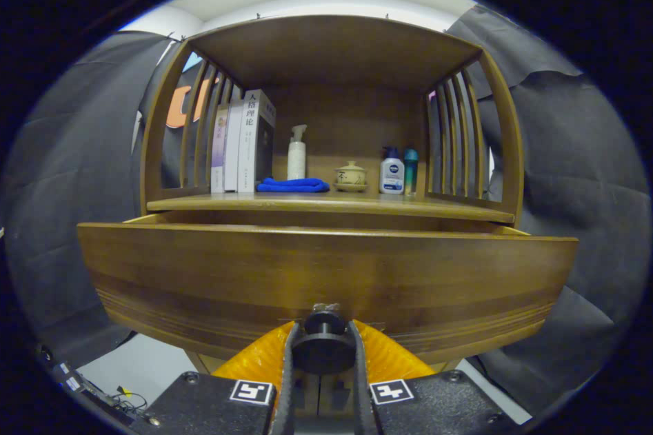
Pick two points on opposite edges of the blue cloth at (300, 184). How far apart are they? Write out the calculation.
True size ≈ 14.5 cm
Endpoints: (258, 184), (328, 185)
Size in the image = sqrt((328 - 258)^2 + (185 - 184)^2) = 70 px
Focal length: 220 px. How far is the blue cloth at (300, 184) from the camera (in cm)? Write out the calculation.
Depth = focal length * true size / size in the image = 220 * 14.5 / 70 = 45.6 cm
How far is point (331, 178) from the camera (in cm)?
56.8
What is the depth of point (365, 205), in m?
0.232
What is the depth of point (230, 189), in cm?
42.9
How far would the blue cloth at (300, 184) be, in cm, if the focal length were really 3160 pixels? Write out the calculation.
Depth = focal length * true size / size in the image = 3160 * 14.5 / 70 = 654.6 cm
